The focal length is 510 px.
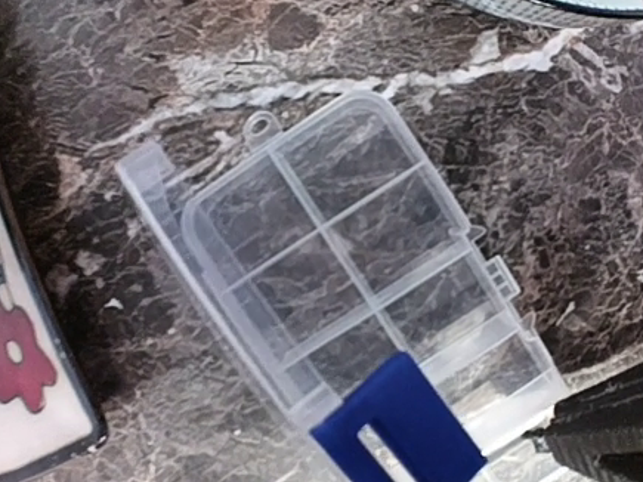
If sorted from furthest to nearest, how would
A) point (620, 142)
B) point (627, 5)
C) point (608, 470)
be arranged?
point (620, 142), point (608, 470), point (627, 5)

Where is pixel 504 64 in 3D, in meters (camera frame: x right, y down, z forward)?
(0.054, -0.054, 0.140)

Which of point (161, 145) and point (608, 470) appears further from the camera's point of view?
point (161, 145)

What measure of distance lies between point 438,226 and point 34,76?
146mm

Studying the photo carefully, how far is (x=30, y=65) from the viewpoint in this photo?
0.15 meters

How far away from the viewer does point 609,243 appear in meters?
0.14

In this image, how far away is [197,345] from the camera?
0.498 ft

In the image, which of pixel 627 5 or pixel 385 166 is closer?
pixel 627 5

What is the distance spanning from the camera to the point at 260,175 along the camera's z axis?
0.15 metres

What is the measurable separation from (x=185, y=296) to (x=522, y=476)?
0.403 ft

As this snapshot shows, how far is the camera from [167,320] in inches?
5.99

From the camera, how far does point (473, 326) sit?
0.473 ft

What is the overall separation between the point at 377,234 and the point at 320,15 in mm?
69

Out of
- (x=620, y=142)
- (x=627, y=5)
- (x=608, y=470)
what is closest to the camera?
(x=627, y=5)

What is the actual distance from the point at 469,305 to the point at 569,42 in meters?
0.09

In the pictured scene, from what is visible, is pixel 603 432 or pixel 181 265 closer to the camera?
pixel 603 432

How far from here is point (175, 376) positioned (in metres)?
0.15

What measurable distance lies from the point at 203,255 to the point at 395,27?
3.52 inches

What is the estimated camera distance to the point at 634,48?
0.445 feet

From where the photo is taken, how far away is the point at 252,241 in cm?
14.9

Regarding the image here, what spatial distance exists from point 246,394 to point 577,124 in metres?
0.13

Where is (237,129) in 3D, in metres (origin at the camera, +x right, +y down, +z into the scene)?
(-0.025, -0.033, 0.148)

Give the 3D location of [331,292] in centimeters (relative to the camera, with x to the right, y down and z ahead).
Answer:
(0.3, 1.5, 14.7)
